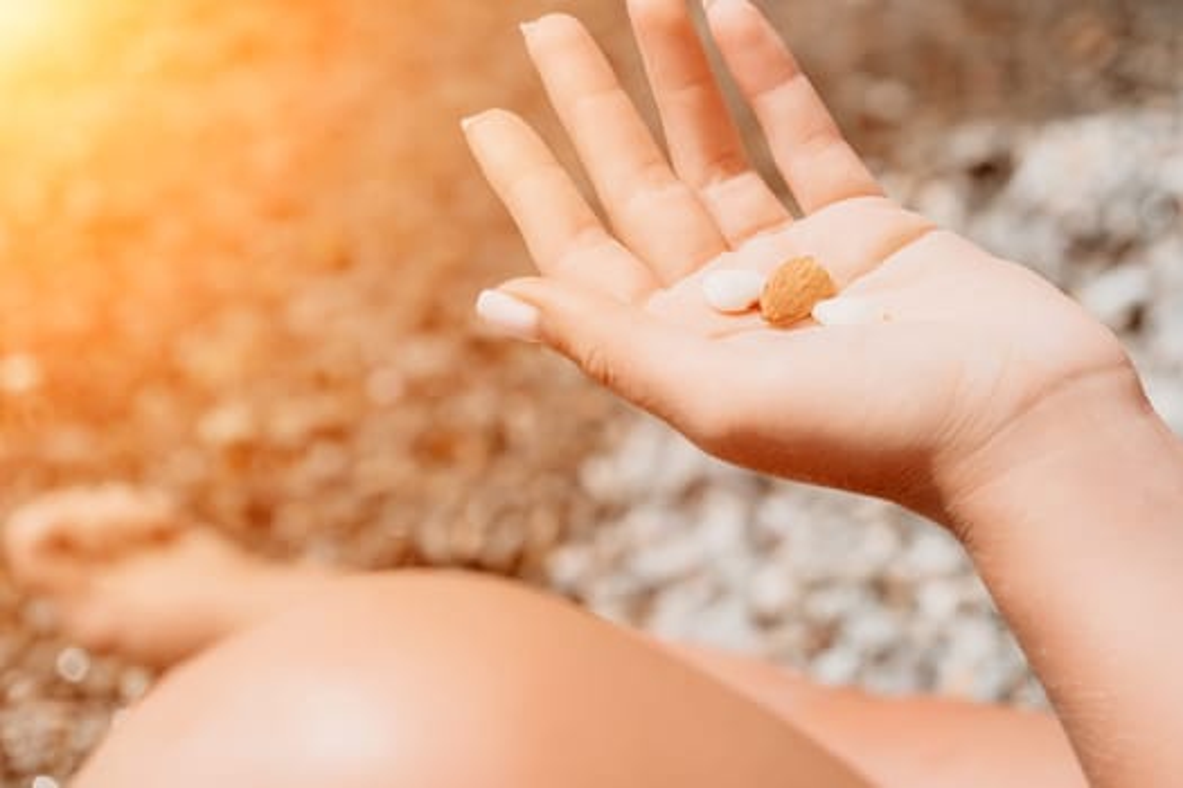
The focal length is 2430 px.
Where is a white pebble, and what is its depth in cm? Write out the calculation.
Pixel: (848, 311)
Endpoints: (814, 311), (888, 314)
Apparent size = sqrt((888 - 814)^2 + (314 - 311)^2) = 74 px
True size ≈ 1.8 cm
Distance = focal length * true size / apparent size = 2430 * 1.8 / 74 = 59.1 cm
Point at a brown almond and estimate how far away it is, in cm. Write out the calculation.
Pixel: (796, 291)
Endpoints: (765, 318), (823, 269)
Apparent size = sqrt((823 - 765)^2 + (318 - 269)^2) = 76 px
True size ≈ 1.9 cm
Distance = focal length * true size / apparent size = 2430 * 1.9 / 76 = 60.8 cm
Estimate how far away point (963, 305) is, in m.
0.592
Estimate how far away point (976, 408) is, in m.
0.568
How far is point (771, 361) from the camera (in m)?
0.580
